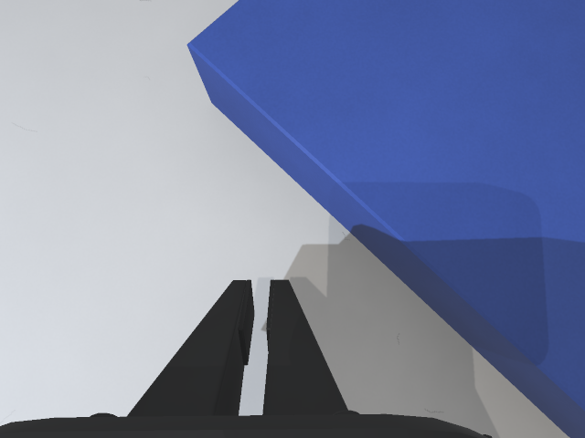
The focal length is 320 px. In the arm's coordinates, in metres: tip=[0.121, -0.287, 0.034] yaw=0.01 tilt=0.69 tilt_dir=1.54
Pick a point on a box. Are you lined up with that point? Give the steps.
Box: at (435, 156)
Spot straight below the gripper: (265, 293)
Error right in the image ≈ 0.049 m
Error up in the image ≈ 0.039 m
Image right, in the arm's axes = (cos(yaw), sin(yaw)) = (cos(0.01), sin(0.01)) = (1.000, 0.010)
Image up, in the arm's axes = (-sin(yaw), cos(yaw)) = (-0.010, 1.000)
Move = error right × image right + error up × image up = 0.049 × (1.000, 0.010) + 0.039 × (-0.010, 1.000) = (0.049, 0.039) m
Target = tip + move = (0.121, -0.287) + (0.049, 0.039) = (0.170, -0.248) m
Distance to move = √(0.049² + 0.039²) = 0.063 m
Lined up (within 0.02 m)? 0.063 ≥ 0.02, so no
